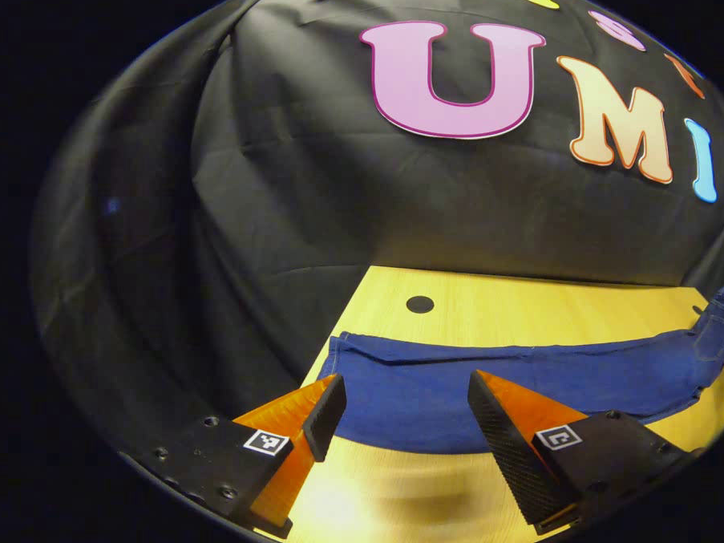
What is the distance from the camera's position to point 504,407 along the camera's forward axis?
0.081m

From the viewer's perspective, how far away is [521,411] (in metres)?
0.075

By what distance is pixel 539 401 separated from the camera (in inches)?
3.09

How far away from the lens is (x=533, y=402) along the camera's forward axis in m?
0.079

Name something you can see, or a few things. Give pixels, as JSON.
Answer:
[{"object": "jeans", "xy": [534, 371]}, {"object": "black cloth wall", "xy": [309, 210]}]
